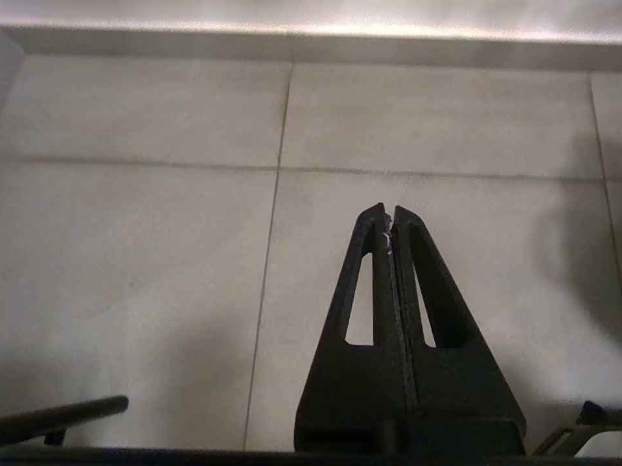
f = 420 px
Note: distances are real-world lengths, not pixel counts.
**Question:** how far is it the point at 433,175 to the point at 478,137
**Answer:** ~117 mm.

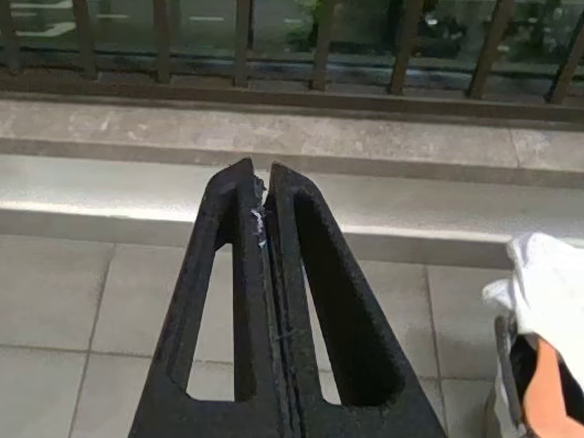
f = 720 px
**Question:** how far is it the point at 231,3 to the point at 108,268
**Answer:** ~533 mm.

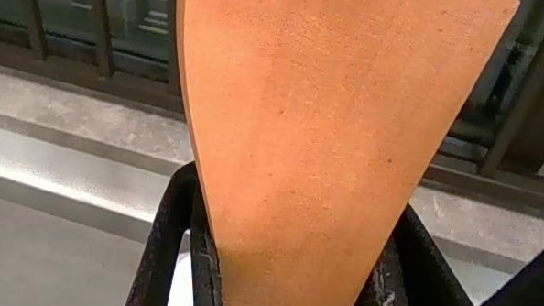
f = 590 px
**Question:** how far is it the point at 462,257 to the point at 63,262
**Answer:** ~715 mm.

